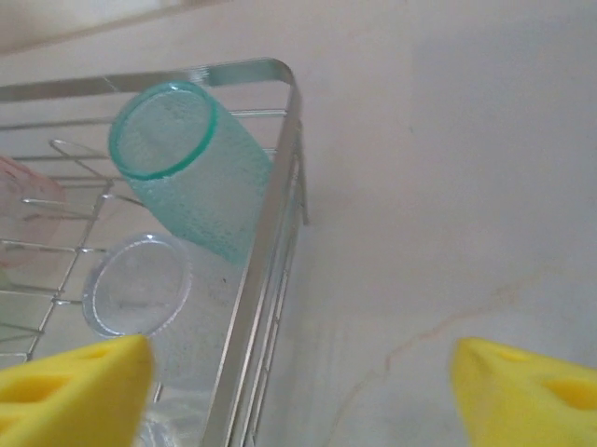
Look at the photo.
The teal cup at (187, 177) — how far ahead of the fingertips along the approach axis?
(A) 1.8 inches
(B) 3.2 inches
(B)

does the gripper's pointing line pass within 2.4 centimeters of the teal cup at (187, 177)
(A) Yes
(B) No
(B)

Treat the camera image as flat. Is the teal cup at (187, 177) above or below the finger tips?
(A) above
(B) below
(A)

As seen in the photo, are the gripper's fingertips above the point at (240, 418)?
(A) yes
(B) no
(A)

